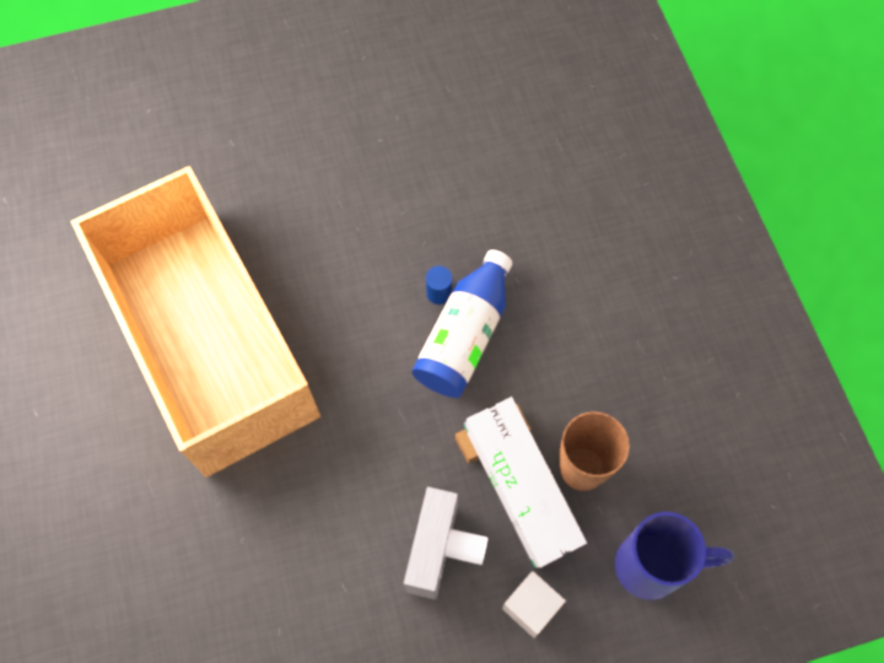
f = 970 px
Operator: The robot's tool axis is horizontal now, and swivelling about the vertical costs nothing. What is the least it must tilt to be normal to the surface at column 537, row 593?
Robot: 90 degrees.
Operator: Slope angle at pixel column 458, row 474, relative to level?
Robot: 0 degrees.
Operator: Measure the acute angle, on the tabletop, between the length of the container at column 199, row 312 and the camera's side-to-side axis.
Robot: 61 degrees.
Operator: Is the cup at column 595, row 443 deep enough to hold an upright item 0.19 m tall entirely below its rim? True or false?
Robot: False.
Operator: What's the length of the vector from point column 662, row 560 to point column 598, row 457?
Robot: 0.12 m.
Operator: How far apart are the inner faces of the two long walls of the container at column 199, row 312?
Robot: 0.13 m.
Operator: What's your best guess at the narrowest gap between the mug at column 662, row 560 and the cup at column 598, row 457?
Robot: 0.05 m.
